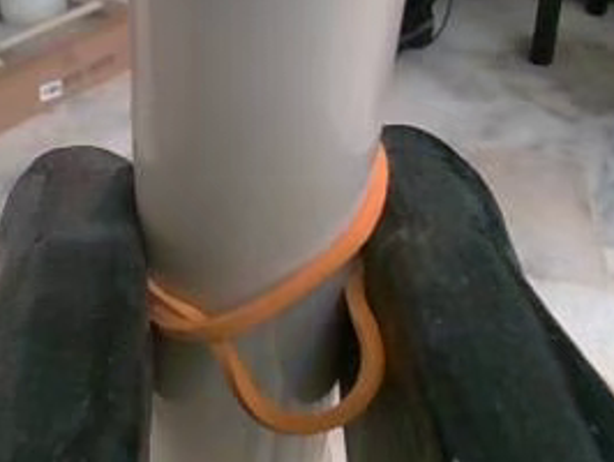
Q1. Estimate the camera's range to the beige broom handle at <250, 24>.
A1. The depth is 6.3 cm.

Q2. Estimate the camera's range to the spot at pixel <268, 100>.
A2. The depth is 6.7 cm.

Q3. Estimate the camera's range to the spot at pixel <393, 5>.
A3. The depth is 7.1 cm.

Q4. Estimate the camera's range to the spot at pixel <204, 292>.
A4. The depth is 7.7 cm.

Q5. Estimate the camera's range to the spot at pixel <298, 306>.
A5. The depth is 7.8 cm.

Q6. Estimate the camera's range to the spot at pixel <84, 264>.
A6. The depth is 6.9 cm.

